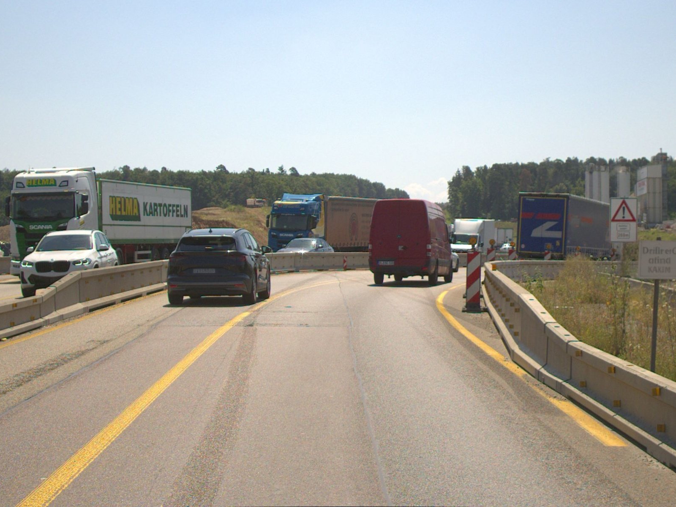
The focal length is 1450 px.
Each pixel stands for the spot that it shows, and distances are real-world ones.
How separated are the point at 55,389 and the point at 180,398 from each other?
158cm

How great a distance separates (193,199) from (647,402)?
170 feet

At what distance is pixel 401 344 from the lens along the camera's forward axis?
774 inches

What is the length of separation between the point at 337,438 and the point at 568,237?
208ft

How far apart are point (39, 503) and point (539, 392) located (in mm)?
6971

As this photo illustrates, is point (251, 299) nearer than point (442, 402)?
No

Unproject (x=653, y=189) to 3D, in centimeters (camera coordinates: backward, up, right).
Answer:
(-6456, 281, 1409)

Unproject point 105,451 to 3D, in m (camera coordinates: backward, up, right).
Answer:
(-9.82, -1.34, -1.57)

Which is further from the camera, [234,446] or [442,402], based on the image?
[442,402]

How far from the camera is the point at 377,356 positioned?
58.5ft

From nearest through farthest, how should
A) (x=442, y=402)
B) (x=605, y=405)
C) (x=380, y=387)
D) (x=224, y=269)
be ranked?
(x=605, y=405), (x=442, y=402), (x=380, y=387), (x=224, y=269)

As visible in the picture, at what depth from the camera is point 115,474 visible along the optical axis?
8.80 m

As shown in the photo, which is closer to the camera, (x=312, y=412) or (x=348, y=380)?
(x=312, y=412)

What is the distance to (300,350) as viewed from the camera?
18352 mm

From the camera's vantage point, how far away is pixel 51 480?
8.81 meters

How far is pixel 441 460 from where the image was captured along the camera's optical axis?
31.7 feet

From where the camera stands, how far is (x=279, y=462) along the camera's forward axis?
9411mm

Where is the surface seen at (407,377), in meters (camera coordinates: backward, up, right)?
(-15.08, -1.28, 0.73)

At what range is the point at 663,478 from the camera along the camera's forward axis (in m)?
9.18

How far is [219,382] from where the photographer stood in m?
14.4

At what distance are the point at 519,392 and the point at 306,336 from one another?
7070mm

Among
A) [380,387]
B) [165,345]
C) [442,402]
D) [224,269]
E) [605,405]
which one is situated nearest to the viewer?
[605,405]

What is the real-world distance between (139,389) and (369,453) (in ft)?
14.4
